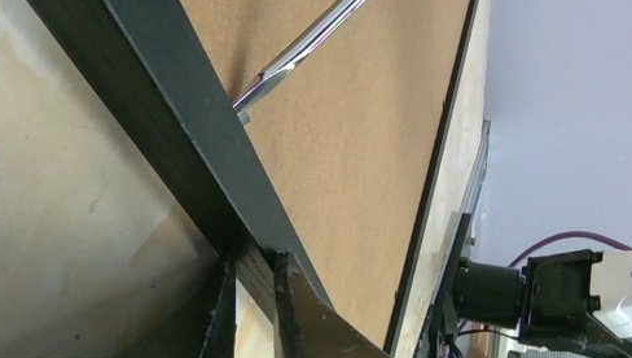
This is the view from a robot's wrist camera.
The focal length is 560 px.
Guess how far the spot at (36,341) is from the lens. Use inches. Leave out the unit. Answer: 3.6
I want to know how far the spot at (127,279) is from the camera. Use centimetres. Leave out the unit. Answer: 11.3
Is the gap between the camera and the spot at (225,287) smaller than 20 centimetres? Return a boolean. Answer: True
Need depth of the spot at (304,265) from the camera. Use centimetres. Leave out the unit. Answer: 18.0
